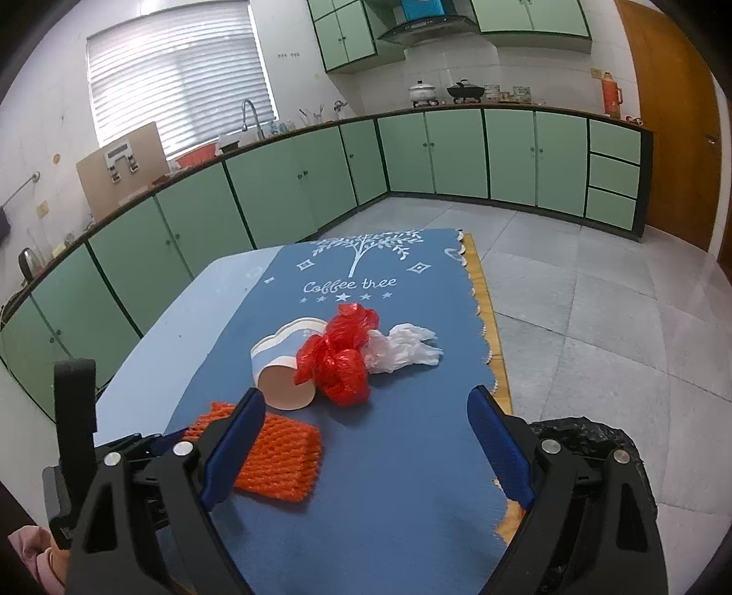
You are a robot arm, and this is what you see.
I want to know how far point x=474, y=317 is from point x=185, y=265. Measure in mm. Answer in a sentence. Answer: From point x=474, y=317 to point x=185, y=265 it is 1514 mm.
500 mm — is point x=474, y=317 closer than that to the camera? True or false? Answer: True.
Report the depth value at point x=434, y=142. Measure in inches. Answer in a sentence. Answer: In this image, the depth of point x=434, y=142 is roughly 70.7 in.
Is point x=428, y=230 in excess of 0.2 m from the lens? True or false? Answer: True.
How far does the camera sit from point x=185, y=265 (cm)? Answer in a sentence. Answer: Looking through the camera, point x=185, y=265 is about 128.9 cm away.
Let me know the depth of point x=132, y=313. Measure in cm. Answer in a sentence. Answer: From the viewpoint of this photo, point x=132, y=313 is 110.1 cm away.
